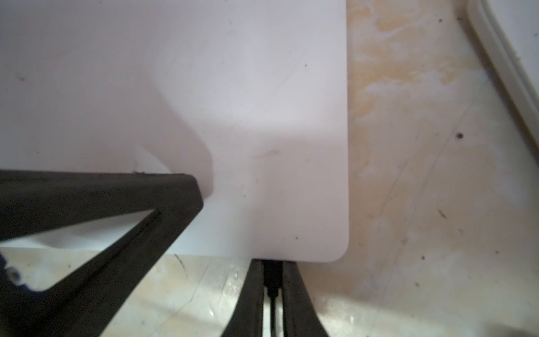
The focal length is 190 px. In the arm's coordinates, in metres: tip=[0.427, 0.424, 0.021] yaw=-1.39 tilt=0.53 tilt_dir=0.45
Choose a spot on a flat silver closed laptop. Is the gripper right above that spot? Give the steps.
Flat silver closed laptop: at (263, 117)
Where the gripper would land: (272, 273)
Error right in the image ≈ -0.002 m
Error up in the image ≈ 0.071 m
Image right, in the arm's axes = (cos(yaw), sin(yaw)) = (cos(-1.39), sin(-1.39)) = (0.180, -0.984)
Image up, in the arm's axes = (-sin(yaw), cos(yaw)) = (0.984, 0.180)
Move = error right · image right + error up · image up = -0.002 · (0.180, -0.984) + 0.071 · (0.984, 0.180) = (0.070, 0.015) m
Target = tip + move = (0.427, 0.424) + (0.070, 0.015) = (0.497, 0.439) m
Distance to move = √(0.070² + 0.015²) = 0.072 m
Lined up (within 0.02 m)? 0.072 ≥ 0.02, so no
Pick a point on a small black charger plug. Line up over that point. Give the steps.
Small black charger plug: at (272, 280)
Where the gripper would land: (272, 273)
Error right in the image ≈ 0.001 m
Error up in the image ≈ -0.001 m
Image right, in the arm's axes = (cos(yaw), sin(yaw)) = (cos(-1.39), sin(-1.39)) = (0.180, -0.984)
Image up, in the arm's axes = (-sin(yaw), cos(yaw)) = (0.984, 0.180)
Move = error right · image right + error up · image up = 0.001 · (0.180, -0.984) + (-0.001) · (0.984, 0.180) = (-0.001, -0.001) m
Target = tip + move = (0.427, 0.424) + (-0.001, -0.001) = (0.426, 0.423) m
Distance to move = √((-0.001)² + (-0.001)²) = 0.001 m
Lined up to begin with (within 0.02 m)? 0.001 < 0.02, so yes
